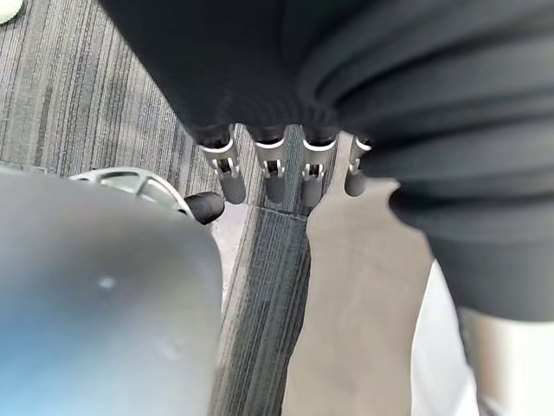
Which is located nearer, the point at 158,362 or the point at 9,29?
the point at 158,362

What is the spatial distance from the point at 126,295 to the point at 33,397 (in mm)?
44

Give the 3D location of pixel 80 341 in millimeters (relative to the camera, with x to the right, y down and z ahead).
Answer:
(-72, 44, 93)

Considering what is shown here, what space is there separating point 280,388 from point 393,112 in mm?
678

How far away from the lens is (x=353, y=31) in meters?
0.050

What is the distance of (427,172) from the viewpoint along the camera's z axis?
0.189ft

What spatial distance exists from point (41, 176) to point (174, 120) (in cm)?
42.9

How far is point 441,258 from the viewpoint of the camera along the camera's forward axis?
70mm

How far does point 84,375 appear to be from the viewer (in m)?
0.089

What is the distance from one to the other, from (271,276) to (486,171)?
54.5cm

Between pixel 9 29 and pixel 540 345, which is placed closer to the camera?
pixel 540 345

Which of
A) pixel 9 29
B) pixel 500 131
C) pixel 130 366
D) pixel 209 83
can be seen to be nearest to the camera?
pixel 500 131

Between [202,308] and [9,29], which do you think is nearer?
[202,308]

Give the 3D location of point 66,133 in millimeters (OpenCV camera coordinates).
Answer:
(-398, -150, 478)

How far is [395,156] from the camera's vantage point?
6.2cm

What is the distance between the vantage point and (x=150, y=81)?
1.649ft

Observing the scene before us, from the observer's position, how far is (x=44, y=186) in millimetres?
124

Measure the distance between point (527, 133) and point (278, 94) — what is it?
0.186 ft

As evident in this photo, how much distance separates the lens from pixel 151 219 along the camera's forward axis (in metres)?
0.157

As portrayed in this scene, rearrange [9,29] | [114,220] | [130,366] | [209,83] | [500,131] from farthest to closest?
1. [9,29]
2. [114,220]
3. [130,366]
4. [209,83]
5. [500,131]

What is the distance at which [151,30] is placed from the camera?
61 millimetres

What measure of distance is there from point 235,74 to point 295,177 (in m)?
0.509

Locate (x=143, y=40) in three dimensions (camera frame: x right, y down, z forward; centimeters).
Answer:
(-3.4, -4.3, 6.4)
